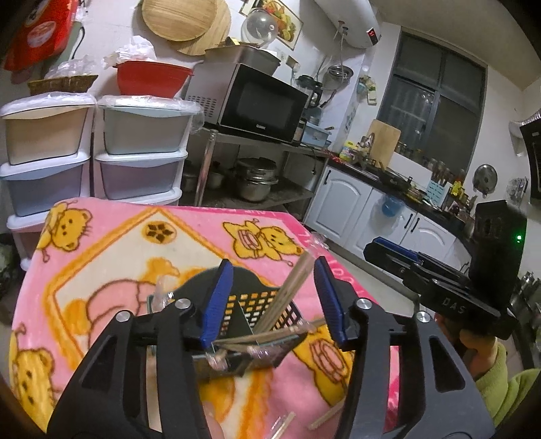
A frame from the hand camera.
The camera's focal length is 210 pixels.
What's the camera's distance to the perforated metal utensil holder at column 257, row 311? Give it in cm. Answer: Approximately 27.4 cm.
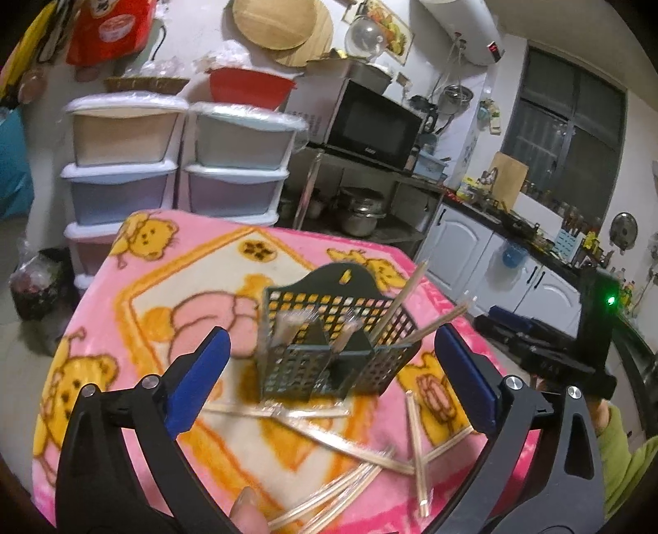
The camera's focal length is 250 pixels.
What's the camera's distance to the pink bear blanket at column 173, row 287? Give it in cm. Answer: Approximately 36.5 cm.
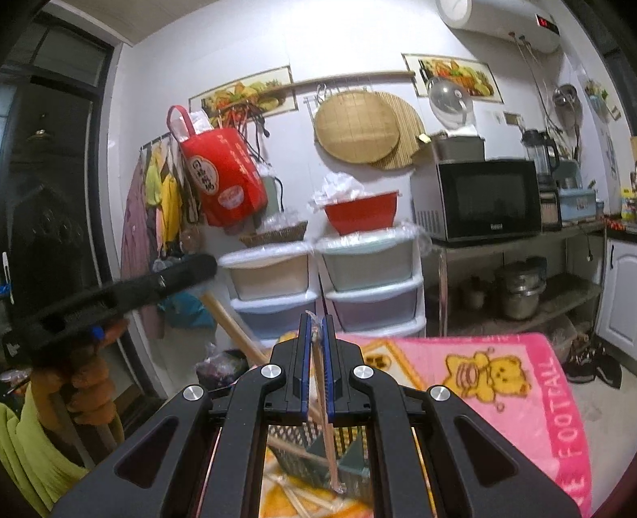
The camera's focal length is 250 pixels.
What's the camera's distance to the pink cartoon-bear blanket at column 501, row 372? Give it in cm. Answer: Approximately 39.7 cm.
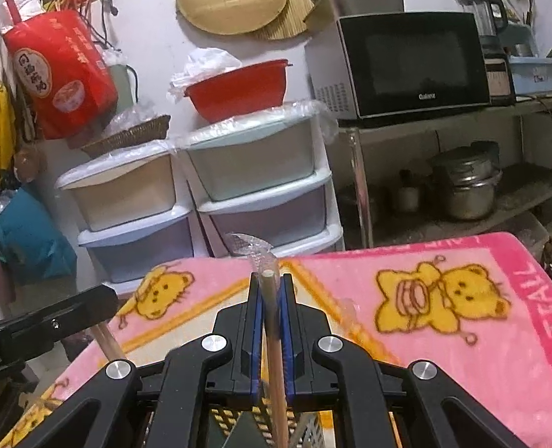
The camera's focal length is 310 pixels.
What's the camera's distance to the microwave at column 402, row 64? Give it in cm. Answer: Approximately 62.5 cm.
